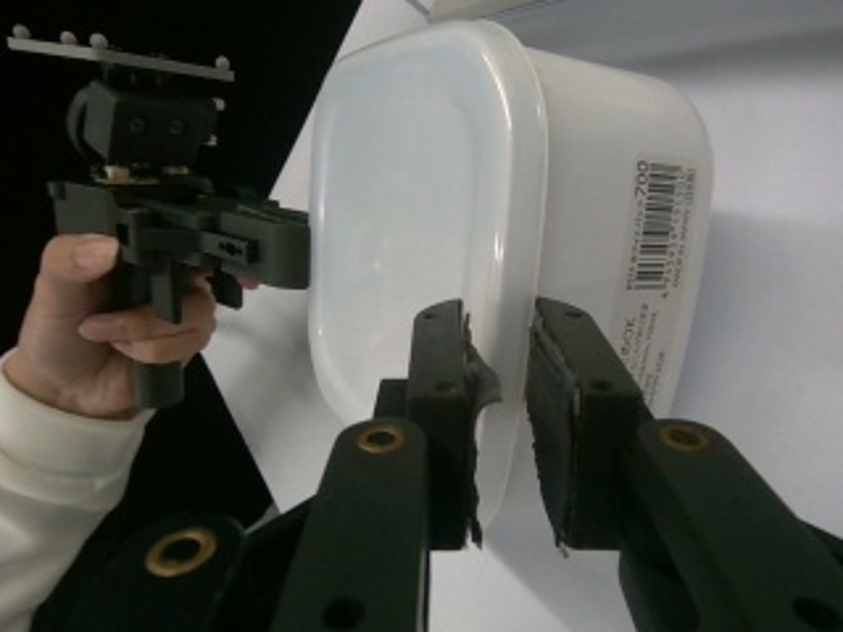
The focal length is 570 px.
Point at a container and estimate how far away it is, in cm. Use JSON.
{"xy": [509, 159], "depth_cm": 9.7}
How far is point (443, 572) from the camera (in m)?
0.206
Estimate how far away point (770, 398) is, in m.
0.141
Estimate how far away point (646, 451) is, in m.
0.069
